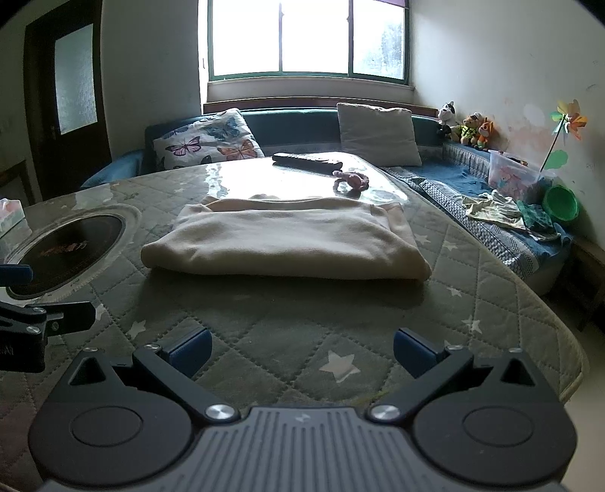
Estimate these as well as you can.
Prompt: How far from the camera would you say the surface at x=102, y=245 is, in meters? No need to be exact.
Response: 0.33 meters

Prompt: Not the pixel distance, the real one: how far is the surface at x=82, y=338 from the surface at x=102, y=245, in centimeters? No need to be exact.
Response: 19 centimeters

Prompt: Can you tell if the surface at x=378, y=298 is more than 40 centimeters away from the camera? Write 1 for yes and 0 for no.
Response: 0

